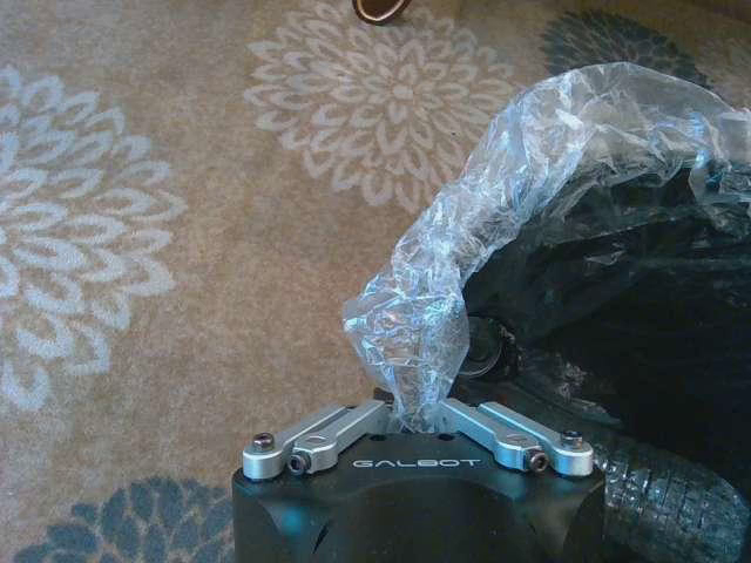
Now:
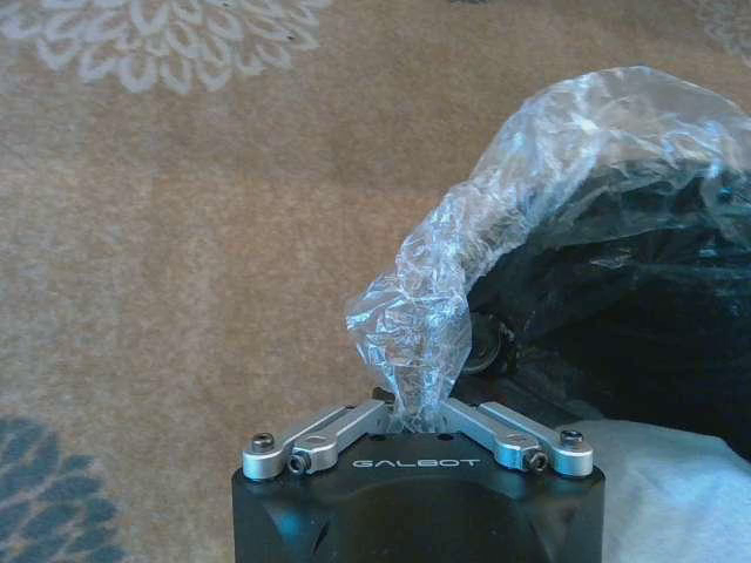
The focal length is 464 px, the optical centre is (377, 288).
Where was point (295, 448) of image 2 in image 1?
on the gripper
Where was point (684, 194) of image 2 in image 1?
moved
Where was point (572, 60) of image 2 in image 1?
out of view
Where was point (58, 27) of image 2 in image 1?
[321, 141]
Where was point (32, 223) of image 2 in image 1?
[280, 315]
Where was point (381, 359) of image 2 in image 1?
moved
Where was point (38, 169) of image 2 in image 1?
[290, 265]
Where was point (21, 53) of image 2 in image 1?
[292, 161]
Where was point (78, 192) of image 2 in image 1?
[318, 292]
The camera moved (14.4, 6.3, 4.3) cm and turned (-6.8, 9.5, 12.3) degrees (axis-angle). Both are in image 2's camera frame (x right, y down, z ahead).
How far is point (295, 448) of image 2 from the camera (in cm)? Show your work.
Same point in image 1: it moves with the camera, so can't triangulate
Depth ≈ 14.6 cm
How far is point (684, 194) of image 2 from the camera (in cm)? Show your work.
Same point in image 1: it moved, so can't triangulate
Depth ≈ 19.5 cm
